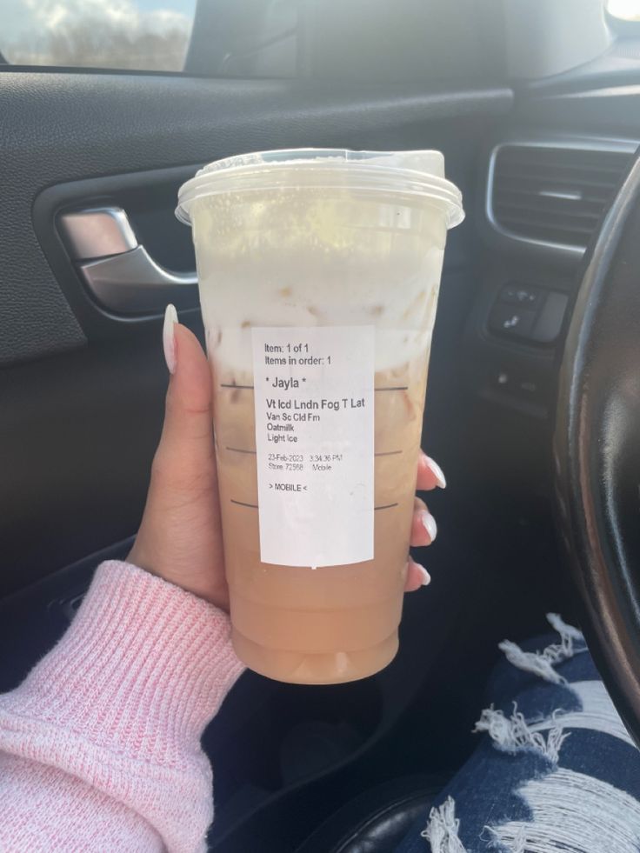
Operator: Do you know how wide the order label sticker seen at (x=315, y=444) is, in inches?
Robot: Looks like 1.7 in.
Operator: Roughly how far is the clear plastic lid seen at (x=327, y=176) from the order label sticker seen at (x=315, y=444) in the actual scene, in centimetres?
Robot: roughly 9.5 cm
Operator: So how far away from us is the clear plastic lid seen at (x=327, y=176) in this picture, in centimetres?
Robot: The camera is 43.4 cm from the clear plastic lid seen at (x=327, y=176).
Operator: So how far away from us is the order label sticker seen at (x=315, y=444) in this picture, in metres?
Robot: Somewhere near 0.448 m.
